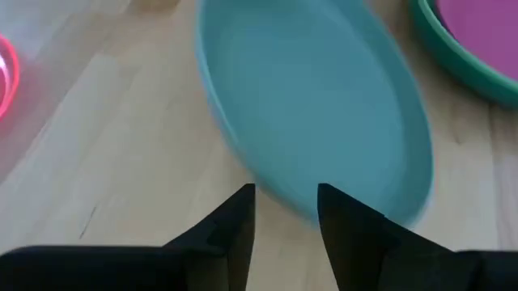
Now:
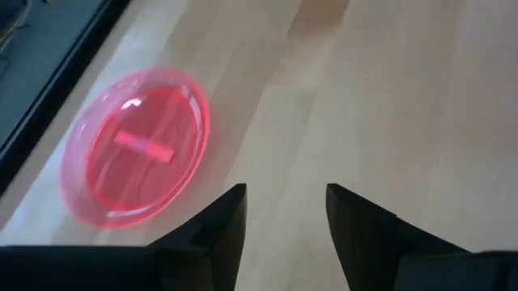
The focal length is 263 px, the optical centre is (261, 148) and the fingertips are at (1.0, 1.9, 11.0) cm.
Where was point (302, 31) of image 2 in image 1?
[138, 9]
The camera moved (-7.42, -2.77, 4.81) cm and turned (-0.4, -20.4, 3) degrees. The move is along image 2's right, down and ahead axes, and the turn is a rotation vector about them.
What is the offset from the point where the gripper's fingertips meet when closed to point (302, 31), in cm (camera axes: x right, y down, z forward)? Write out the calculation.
In image 1: (138, 9)
Lens distortion: small
Corrected for the turn = (138, 9) rotated by (0.4, 20.4, -3) degrees = (233, 24)
Disparity in x = 233 - 302 = -69 px
Pixels from centre = 233 - 261 = -28 px
Depth = (focal length × move right - pixels from centre × move ahead) / disparity = (263 × (-7.42) - (-28) × 4.81) / (-69) = (-1951.46 - (-134.68)) / (-69) = -1816.78 / (-69) = 26.3 cm
Right of the camera ≈ 4.1 cm
Down from the camera ≈ -11.9 cm
Offset = (right, down, depth) - fingertips = (4.1, -11.9, 26.3) - (1.0, 1.9, 11.0) = (3.1, -13.8, 15.3) cm
Between the fingers? no
